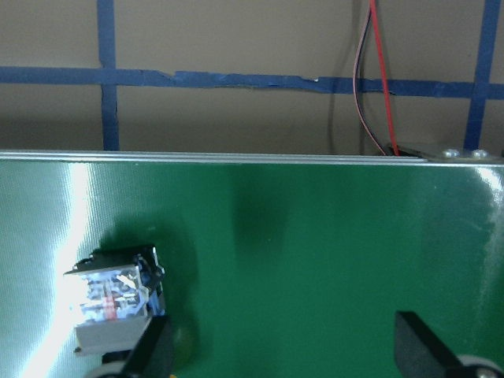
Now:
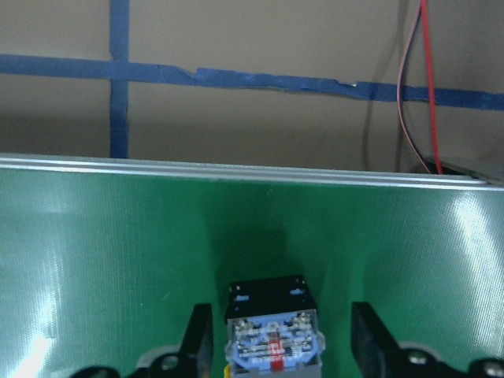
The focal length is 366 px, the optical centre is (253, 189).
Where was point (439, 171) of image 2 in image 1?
[396, 154]
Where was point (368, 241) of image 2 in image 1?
[320, 213]
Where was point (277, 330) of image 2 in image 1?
moved
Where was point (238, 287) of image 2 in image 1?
moved
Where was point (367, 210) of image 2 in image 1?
[316, 186]
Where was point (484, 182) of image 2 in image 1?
[426, 160]
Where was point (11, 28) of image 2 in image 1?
[15, 44]
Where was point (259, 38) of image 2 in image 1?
[229, 42]
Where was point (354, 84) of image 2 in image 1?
[316, 79]
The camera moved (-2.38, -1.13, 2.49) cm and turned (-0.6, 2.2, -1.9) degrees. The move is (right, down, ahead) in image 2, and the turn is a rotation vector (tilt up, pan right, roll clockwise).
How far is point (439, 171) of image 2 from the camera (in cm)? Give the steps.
In image 1: (396, 154)
Lens distortion: small
Without the rotation = (396, 154) rotated by (0.6, -2.2, 1.9) degrees = (381, 155)
Disparity in x = 381 - 439 = -58 px
Pixels from centre = 381 - 253 = 128 px
Depth = (focal length · move right - pixels from centre · move ahead) / disparity = (366 · (-2.38) - 128 · 2.49) / (-58) = (-871.08 - 318.72) / (-58) = -1189.8 / (-58) = 20.5 cm
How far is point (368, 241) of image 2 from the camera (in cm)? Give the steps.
In image 1: (320, 213)
Lens distortion: small
Without the rotation = (320, 213) rotated by (0.6, -2.2, 1.9) degrees = (305, 211)
Disparity in x = 305 - 368 = -63 px
Pixels from centre = 305 - 253 = 52 px
Depth = (focal length · move right - pixels from centre · move ahead) / disparity = (366 · (-2.38) - 52 · 2.49) / (-63) = (-871.08 - 129.48) / (-63) = -1000.56 / (-63) = 15.9 cm
